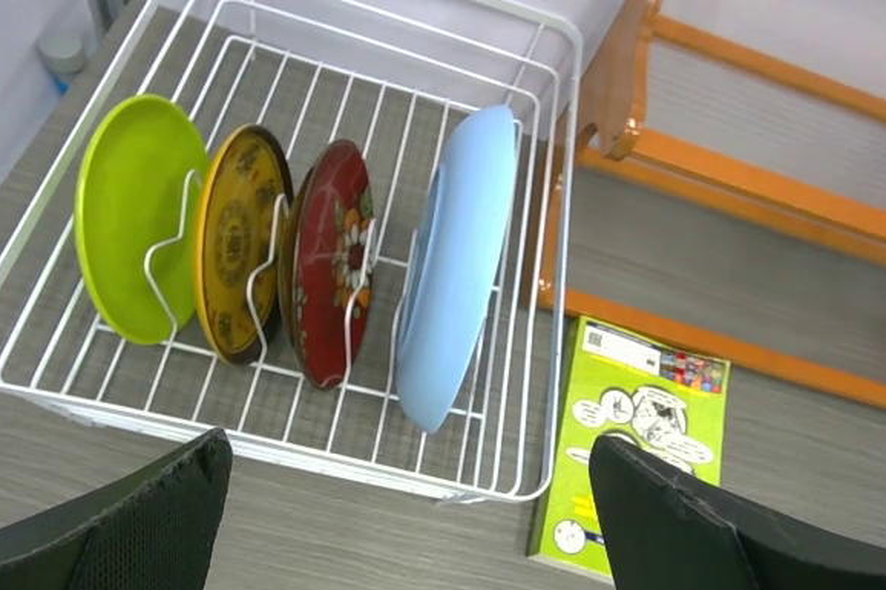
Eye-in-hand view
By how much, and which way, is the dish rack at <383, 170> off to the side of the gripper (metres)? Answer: About 0.033 metres to the left.
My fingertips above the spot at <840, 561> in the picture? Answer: Yes.
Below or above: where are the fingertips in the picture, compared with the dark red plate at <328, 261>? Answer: The fingertips appear below the dark red plate at <328, 261> in the picture.
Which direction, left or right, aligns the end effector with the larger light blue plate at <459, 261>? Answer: Pretty sure it's right.
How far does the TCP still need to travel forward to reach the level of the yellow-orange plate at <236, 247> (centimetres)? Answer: 21.2 centimetres.
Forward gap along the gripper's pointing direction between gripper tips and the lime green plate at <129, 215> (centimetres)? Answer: The lime green plate at <129, 215> is 21.0 centimetres ahead.
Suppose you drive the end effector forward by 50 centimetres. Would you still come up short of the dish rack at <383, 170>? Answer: No.
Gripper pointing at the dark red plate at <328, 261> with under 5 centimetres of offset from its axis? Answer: No.
